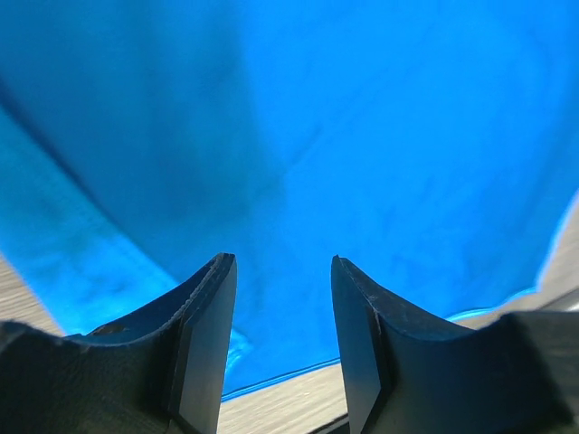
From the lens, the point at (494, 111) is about 236 mm away.
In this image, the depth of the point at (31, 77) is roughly 122 mm.
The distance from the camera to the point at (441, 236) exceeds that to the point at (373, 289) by 171 mm.
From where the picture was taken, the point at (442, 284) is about 304 mm away.
